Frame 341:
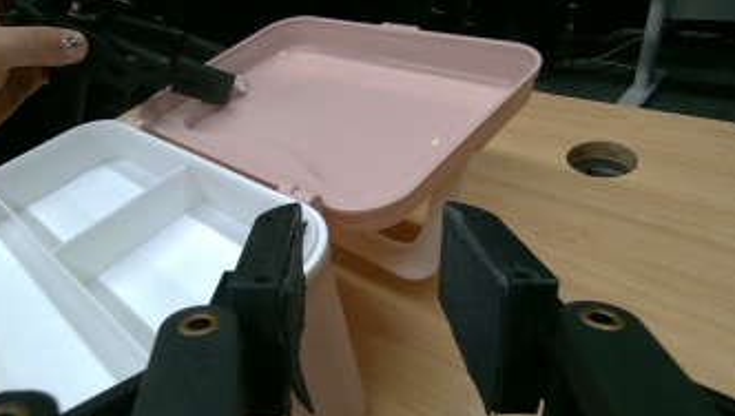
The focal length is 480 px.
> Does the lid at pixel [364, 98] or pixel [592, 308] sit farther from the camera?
The lid at pixel [364, 98].
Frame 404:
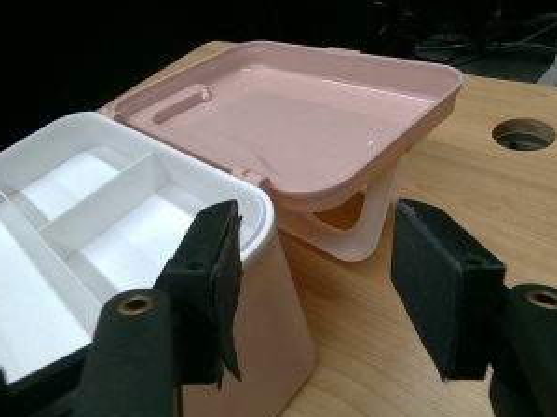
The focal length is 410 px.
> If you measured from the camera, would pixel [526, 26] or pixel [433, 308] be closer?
Pixel [433, 308].
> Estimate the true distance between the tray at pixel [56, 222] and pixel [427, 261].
About 18.9 cm.
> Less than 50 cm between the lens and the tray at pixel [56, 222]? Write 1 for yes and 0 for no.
1
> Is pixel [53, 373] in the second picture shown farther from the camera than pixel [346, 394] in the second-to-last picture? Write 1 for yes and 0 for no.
0
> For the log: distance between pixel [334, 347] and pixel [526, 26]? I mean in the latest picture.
About 204.1 cm.
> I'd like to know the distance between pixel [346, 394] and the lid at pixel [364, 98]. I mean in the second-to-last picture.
About 17.7 cm.
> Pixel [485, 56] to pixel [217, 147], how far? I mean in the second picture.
About 181.7 cm.
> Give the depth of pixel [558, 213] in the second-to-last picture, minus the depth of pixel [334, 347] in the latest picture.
9.8 cm.
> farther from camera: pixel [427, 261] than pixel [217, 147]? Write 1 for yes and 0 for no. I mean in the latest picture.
0
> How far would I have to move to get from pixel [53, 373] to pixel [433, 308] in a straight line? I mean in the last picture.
About 6.5 cm.
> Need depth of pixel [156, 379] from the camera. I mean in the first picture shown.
About 5.4 cm.
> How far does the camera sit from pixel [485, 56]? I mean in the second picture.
About 170.2 cm.
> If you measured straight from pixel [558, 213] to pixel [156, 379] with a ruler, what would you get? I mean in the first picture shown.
About 34.1 cm.
